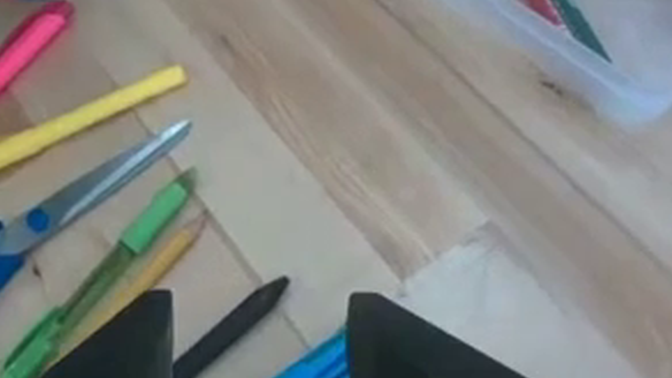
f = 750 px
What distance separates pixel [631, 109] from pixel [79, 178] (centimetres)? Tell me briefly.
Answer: Somewhere around 22.6 cm.
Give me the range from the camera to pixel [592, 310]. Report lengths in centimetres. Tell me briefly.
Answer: Its depth is about 29.9 cm.
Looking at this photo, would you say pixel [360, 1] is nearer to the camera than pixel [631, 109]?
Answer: no
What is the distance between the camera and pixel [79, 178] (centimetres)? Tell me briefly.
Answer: Its depth is about 32.6 cm.
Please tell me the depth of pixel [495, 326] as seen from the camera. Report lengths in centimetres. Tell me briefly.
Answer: It's roughly 29.7 cm from the lens.
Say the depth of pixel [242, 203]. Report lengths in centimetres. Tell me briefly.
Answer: The camera is 32.0 cm from pixel [242, 203].
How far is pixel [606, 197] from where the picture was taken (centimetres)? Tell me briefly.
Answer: Maybe 31.6 cm.
